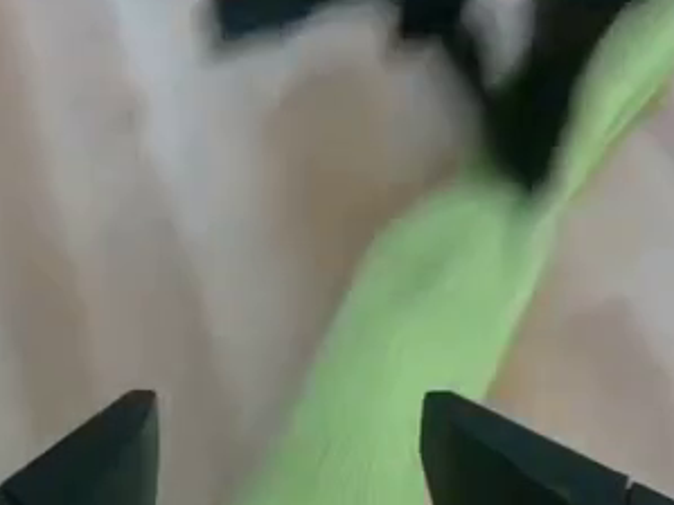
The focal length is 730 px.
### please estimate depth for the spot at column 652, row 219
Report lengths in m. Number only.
0.268

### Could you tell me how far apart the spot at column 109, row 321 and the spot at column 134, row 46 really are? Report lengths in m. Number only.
0.130

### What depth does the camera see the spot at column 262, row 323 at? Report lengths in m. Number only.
0.248

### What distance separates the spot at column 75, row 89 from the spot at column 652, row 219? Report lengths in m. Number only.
0.227

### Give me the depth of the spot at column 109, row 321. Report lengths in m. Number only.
0.249

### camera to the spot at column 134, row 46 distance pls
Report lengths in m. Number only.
0.313

